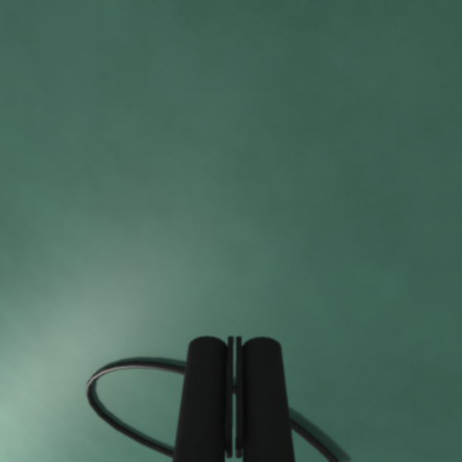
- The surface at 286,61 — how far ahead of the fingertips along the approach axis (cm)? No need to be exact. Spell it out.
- seven centimetres
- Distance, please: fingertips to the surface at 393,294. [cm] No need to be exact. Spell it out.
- eight centimetres
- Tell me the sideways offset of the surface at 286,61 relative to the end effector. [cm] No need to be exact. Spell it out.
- right: two centimetres
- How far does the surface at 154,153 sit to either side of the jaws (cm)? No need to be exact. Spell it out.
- left: four centimetres
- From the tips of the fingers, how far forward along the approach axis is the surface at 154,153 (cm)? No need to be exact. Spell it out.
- nine centimetres
